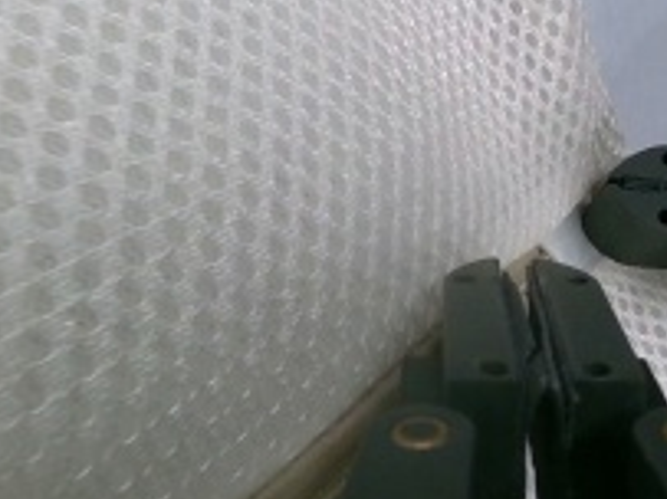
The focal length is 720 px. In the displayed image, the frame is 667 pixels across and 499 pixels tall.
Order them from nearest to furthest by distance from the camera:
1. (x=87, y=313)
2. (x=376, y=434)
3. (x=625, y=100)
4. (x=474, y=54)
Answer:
(x=376, y=434) < (x=87, y=313) < (x=474, y=54) < (x=625, y=100)

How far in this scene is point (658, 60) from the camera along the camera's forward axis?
18.4 cm

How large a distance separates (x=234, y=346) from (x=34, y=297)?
0.088 feet

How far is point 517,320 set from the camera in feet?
0.308

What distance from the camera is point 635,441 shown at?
0.066 metres

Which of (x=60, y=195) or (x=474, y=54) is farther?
(x=474, y=54)

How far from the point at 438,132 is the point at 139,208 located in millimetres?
53

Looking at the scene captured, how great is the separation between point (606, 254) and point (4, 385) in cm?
11.1

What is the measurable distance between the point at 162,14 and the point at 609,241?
0.092 metres

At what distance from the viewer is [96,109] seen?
9.9cm

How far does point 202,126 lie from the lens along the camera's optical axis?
106mm

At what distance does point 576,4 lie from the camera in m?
0.136

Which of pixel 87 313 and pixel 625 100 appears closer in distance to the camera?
pixel 87 313

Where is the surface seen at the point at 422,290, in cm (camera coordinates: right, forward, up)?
(1.4, 10.8, -0.6)

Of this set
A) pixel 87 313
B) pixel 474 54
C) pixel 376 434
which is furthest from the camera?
pixel 474 54

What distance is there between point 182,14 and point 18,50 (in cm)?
2.3

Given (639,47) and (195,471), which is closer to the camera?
(195,471)

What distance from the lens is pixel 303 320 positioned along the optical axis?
0.112 meters

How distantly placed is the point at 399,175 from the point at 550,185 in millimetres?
35

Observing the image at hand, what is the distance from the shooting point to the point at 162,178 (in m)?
0.102

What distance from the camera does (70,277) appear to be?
0.094 metres

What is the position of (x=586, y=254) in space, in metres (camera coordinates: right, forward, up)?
(0.053, 0.145, -0.001)

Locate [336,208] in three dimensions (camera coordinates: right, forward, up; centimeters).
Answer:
(0.1, 11.6, 0.6)
